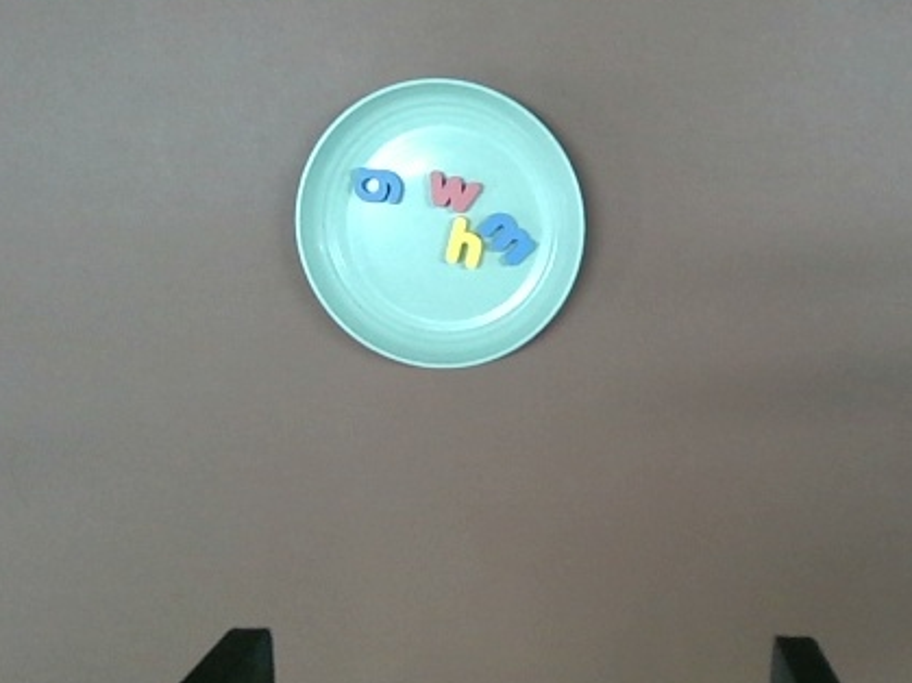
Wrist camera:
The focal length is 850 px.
Where along the depth axis is the green plate seen at (436,209), counting from the camera? Answer: 23.8 inches.
Do you know how wide the green plate seen at (436,209) is? Answer: 7.8 inches.
